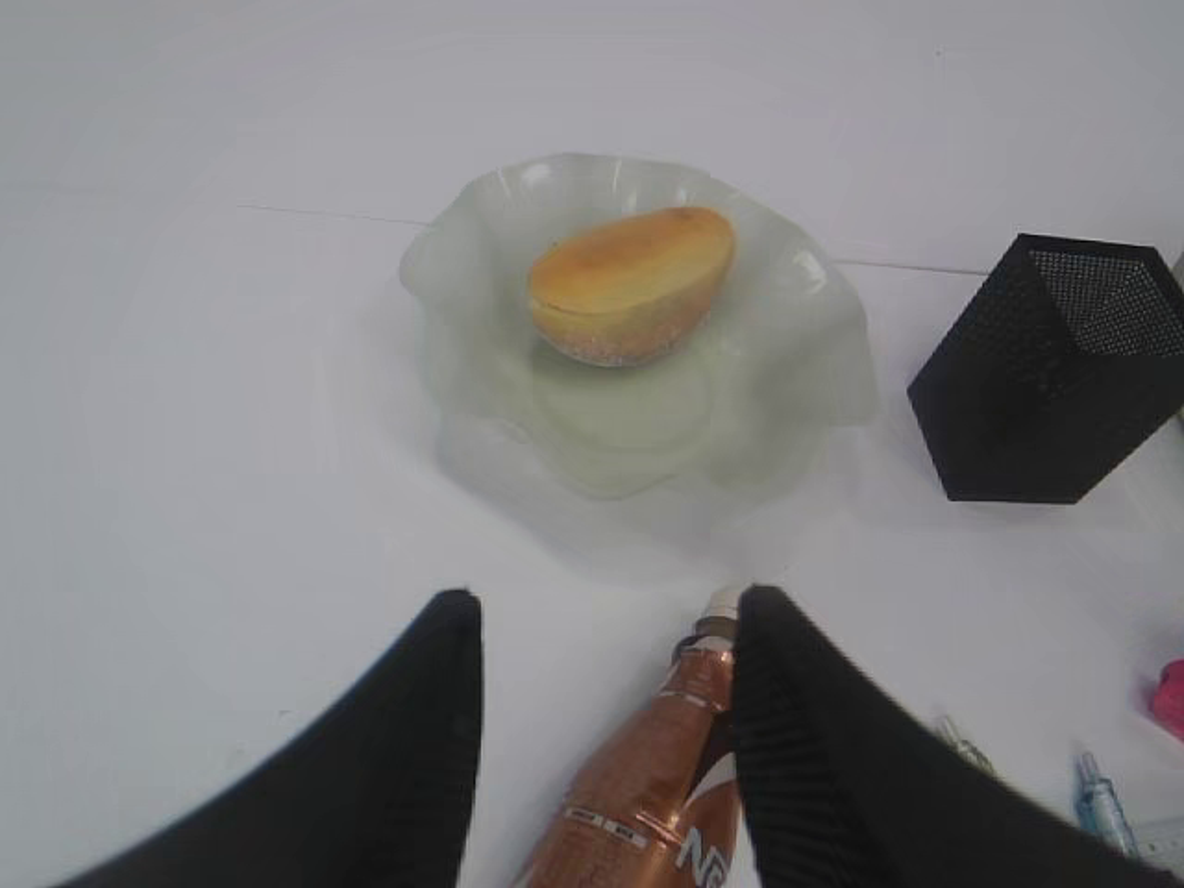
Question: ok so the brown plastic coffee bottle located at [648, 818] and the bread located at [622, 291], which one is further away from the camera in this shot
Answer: bread

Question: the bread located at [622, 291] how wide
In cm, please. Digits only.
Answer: 6.6

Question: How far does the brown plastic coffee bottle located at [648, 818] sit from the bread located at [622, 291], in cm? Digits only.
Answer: 22.1

